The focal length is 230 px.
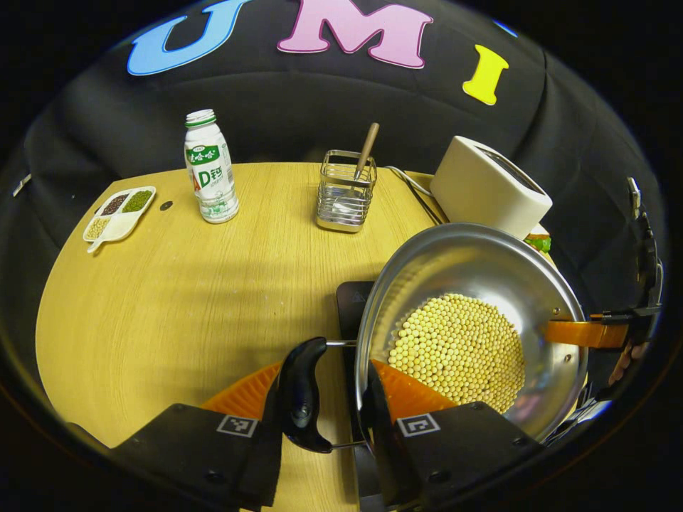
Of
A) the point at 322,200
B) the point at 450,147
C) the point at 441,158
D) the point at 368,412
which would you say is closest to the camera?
the point at 368,412

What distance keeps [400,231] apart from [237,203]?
27.1 centimetres

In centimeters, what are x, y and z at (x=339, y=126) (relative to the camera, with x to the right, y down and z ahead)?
(0.0, -36.2, 47.7)

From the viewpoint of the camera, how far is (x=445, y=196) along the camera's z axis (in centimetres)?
39.4

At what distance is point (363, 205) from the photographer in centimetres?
31.3

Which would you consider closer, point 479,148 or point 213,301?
point 213,301

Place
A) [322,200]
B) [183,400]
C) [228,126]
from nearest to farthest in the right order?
[183,400] → [322,200] → [228,126]

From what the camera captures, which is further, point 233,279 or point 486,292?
point 233,279

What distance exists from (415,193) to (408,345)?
14.38 inches

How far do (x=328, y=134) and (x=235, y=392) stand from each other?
585mm

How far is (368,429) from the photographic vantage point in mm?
72

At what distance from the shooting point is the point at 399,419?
63mm

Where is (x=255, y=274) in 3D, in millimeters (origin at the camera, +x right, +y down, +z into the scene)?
(-108, 26, 273)

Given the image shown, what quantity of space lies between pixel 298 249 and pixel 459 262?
20.6cm

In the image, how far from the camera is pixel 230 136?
436mm

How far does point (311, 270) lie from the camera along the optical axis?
0.946ft

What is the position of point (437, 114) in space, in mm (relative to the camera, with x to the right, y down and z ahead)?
(265, -431, 463)

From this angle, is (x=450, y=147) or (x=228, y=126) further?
(x=228, y=126)

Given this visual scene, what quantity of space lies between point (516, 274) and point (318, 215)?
11.19 inches

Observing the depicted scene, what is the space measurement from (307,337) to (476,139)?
759 mm

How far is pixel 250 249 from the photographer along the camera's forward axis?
29.7 cm

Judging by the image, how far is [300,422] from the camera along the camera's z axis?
0.076 meters

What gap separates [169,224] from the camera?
1.005 feet
